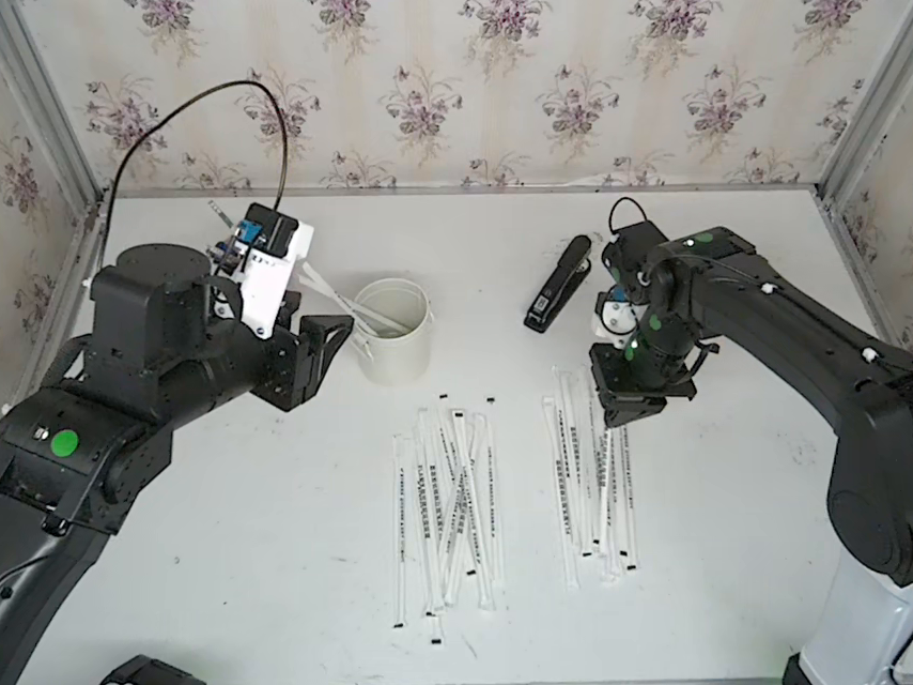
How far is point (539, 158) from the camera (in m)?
1.24
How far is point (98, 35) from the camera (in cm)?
105.5
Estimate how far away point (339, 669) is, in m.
0.80
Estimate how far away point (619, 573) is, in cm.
85.4
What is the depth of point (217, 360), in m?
0.54
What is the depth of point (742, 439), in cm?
96.0
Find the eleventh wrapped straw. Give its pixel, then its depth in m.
(491, 437), 0.957 m
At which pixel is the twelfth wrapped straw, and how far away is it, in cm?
(420, 412), 98.6 cm
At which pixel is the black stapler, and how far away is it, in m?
(567, 277), 1.085 m
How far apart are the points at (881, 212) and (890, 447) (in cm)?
82.4
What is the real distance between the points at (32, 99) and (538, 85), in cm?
71.6
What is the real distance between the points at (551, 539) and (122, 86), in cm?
84.7
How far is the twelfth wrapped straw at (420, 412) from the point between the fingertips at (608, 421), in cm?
23.9
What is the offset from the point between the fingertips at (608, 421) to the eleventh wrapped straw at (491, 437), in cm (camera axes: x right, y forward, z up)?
-12.8, 7.4, -3.5
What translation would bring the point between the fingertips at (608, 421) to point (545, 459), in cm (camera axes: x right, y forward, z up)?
-6.3, 6.0, -5.8
